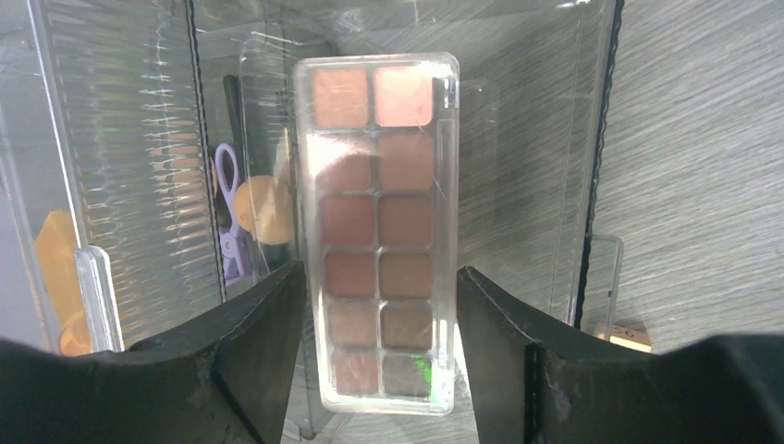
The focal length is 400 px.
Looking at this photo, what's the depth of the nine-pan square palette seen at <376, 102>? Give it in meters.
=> 0.129 meters.
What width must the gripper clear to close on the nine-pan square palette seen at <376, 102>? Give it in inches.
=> 2.1 inches.
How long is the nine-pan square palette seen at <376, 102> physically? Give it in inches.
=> 5.1 inches.
